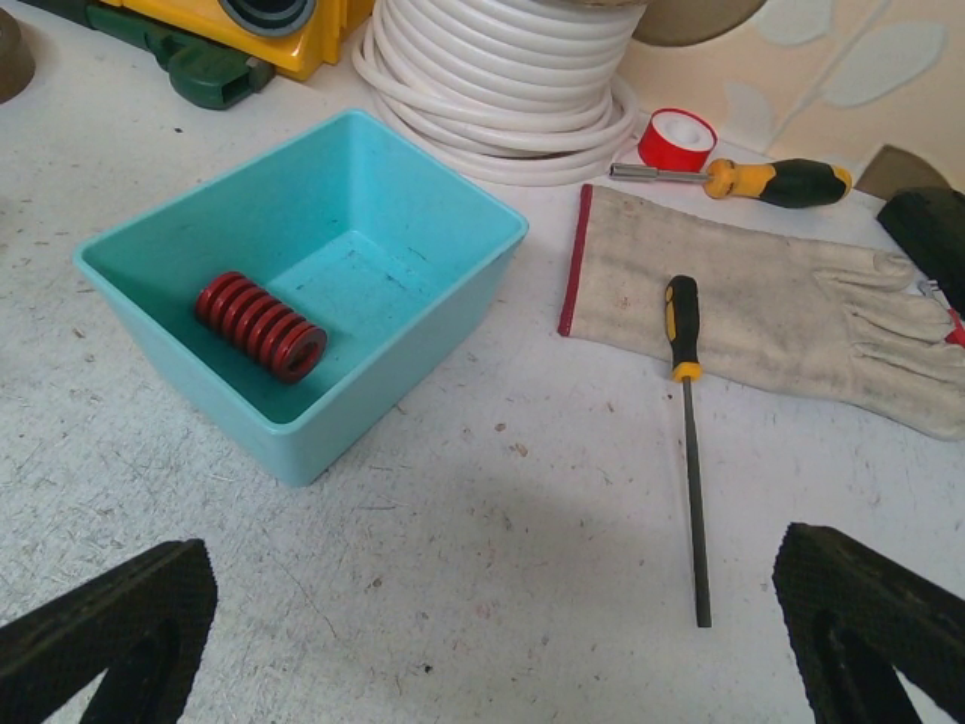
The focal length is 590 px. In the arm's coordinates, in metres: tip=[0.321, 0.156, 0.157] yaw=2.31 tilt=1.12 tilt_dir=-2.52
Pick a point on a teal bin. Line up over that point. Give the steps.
Teal bin: pixel (373, 240)
Going straight down, the gripper lands at: (398, 685)
Error right in the image ≈ -0.034 m
Error up in the image ≈ 0.215 m
Image right, in the arm's axes = (cos(yaw), sin(yaw)) = (cos(2.31), sin(2.31)) = (-0.674, 0.739)
Image up, in the arm's axes = (-sin(yaw), cos(yaw)) = (-0.739, -0.674)
Move = error right × image right + error up × image up = -0.034 × (-0.674, 0.739) + 0.215 × (-0.739, -0.674) = (-0.136, -0.170) m
Goal = tip + move = (0.321, 0.156) + (-0.136, -0.170) = (0.185, -0.014) m
Distance to move = √((-0.136)² + (-0.170)²) = 0.218 m
Lined up to begin with (within 0.02 m)? 0.218 ≥ 0.02, so no
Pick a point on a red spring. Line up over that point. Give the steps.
Red spring: pixel (232, 305)
Going straight down, the gripper lands at: (398, 685)
Error right in the image ≈ -0.086 m
Error up in the image ≈ 0.137 m
Image right, in the arm's axes = (cos(yaw), sin(yaw)) = (cos(2.31), sin(2.31)) = (-0.674, 0.739)
Image up, in the arm's axes = (-sin(yaw), cos(yaw)) = (-0.739, -0.674)
Move = error right × image right + error up × image up = -0.086 × (-0.674, 0.739) + 0.137 × (-0.739, -0.674) = (-0.043, -0.156) m
Goal = tip + move = (0.321, 0.156) + (-0.043, -0.156) = (0.278, 0.000) m
Distance to move = √((-0.043)² + (-0.156)²) = 0.162 m
Lined up to begin with (within 0.02 m)? 0.162 ≥ 0.02, so no
